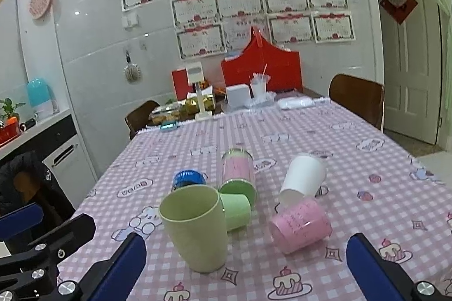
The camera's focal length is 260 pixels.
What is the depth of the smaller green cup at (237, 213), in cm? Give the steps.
Physical size ≈ 5.4 cm
Opposite edges: (233, 194), (241, 227)
Size in pixels = sqrt((241 - 233)^2 + (227 - 194)^2) = 34 px
Distance from the camera = focal length * physical size / size in pixels = 260 * 5.4 / 34 = 41.3 cm
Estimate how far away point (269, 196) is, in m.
0.475
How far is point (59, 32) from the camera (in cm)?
118.3
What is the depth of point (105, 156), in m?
1.599
